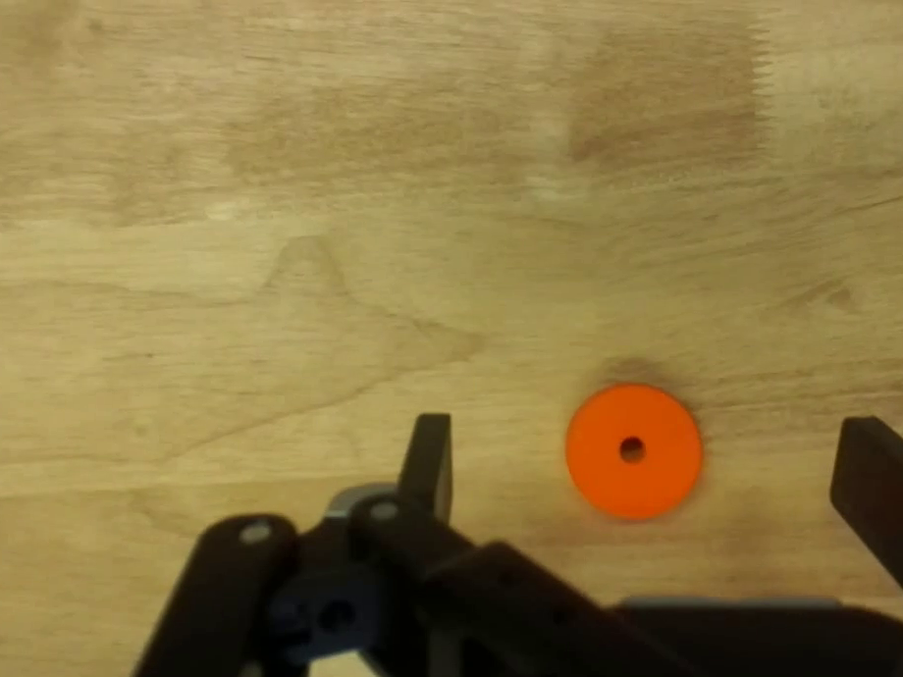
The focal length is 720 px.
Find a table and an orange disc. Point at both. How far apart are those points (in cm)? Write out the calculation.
Table: pixel (465, 244), depth ≈ 21.3 cm
Orange disc: pixel (632, 479), depth ≈ 20.1 cm
Difference across the image ≈ 8.2 cm
Depth difference = 21.3 - 20.1 = 1.2 cm
Straight-line distance = sqrt(difference across the image^2 + depth difference^2) = sqrt(8.2^2 + 1.2^2) = 8.3 cm
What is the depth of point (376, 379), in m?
0.212
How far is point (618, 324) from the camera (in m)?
0.210
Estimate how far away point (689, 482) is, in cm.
20.0
